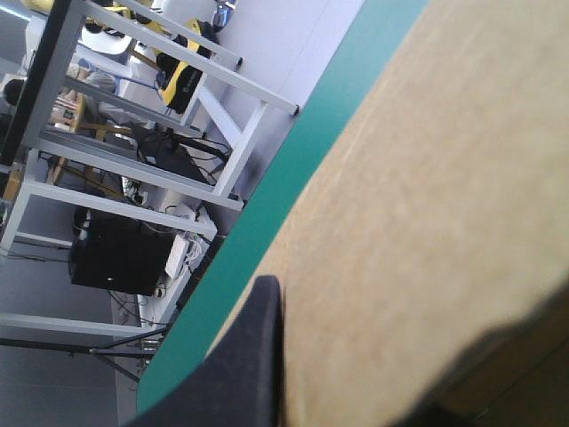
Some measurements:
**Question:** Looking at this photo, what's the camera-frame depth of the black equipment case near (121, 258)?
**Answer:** It's 227.7 centimetres away.

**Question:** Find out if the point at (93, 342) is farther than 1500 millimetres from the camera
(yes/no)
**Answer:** Yes.

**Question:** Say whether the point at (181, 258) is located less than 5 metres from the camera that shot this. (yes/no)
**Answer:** Yes.

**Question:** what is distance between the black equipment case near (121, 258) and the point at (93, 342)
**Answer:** The distance is about 45.7 centimetres.

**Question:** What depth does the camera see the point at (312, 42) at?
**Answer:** The camera is 217.2 centimetres from the point at (312, 42).

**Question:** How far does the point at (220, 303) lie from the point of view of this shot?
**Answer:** Depth: 56.0 centimetres.

